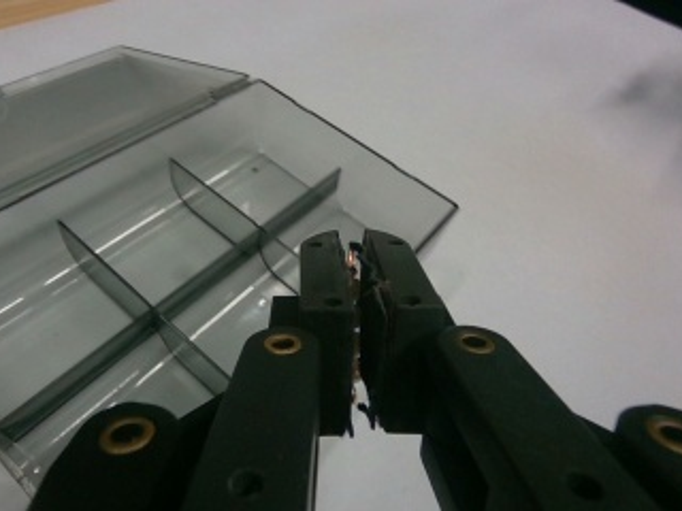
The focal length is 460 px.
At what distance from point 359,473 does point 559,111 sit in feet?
1.06

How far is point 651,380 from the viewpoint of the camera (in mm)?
234

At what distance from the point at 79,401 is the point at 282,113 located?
16.4cm

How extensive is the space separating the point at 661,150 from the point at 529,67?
12.3 centimetres

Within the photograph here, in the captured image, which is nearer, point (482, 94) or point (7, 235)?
point (7, 235)

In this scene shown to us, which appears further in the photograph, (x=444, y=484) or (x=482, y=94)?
(x=482, y=94)

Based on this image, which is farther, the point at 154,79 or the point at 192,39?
the point at 192,39

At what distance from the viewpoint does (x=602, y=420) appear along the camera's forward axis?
21.3 cm

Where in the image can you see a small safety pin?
[352,258]

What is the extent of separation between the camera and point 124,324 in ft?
0.60

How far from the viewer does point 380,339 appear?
3.24 inches

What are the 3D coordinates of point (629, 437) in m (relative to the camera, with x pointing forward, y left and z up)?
(0.059, -0.035, -0.022)

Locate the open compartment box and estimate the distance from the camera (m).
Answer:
[143, 265], 0.204 m

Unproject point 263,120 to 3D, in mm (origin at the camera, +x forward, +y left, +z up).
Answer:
(253, 43, 75)

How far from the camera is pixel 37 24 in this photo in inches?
11.62

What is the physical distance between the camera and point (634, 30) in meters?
0.52

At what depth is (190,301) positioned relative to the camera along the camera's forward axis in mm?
193

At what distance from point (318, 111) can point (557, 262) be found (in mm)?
172

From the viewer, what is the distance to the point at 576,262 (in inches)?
10.71
